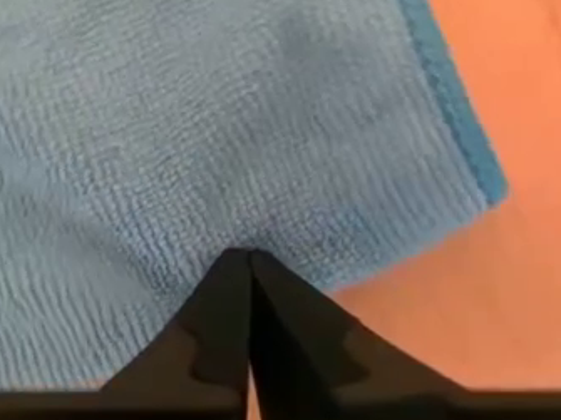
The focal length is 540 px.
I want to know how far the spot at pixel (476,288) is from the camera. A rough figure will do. The spot at pixel (476,288) sits about 113 mm away.
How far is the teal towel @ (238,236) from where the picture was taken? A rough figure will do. It's about 105 mm away.
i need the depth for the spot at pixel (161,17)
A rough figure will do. 102 mm, roughly.
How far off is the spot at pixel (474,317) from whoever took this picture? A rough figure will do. The camera is 114 mm from the spot at pixel (474,317).
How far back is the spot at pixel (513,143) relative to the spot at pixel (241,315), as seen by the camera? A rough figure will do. Looks like 34 mm.
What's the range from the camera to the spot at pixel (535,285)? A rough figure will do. Close to 114 mm.
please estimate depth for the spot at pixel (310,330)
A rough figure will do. Approximately 72 mm.
